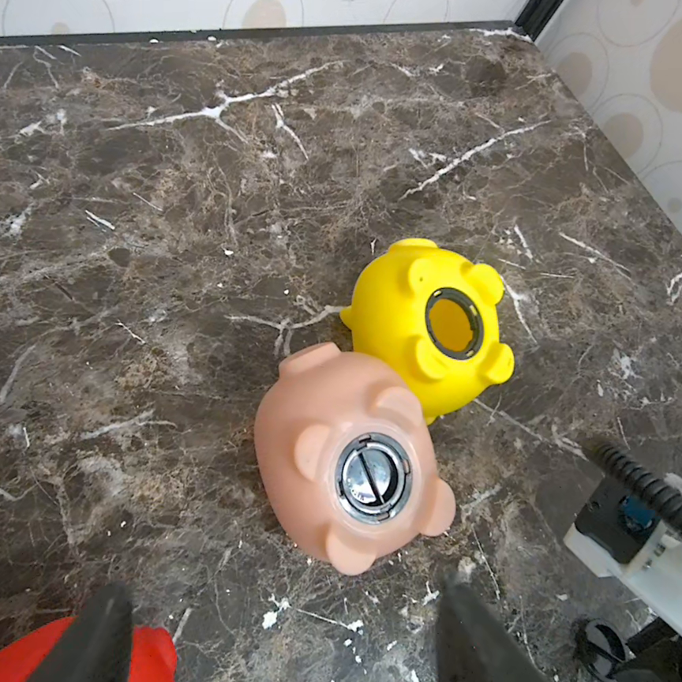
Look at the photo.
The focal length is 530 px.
Prompt: Before the grasp: does the peach-pink plastic piggy bank at (x=352, y=462) fit within a 19 centimetres grip aperture? (yes/no)
Response: yes

Prompt: Determine whether the yellow plastic piggy bank at (x=428, y=323) or the peach-pink plastic piggy bank at (x=352, y=462) is closer to the camera.
Response: peach-pink plastic piggy bank

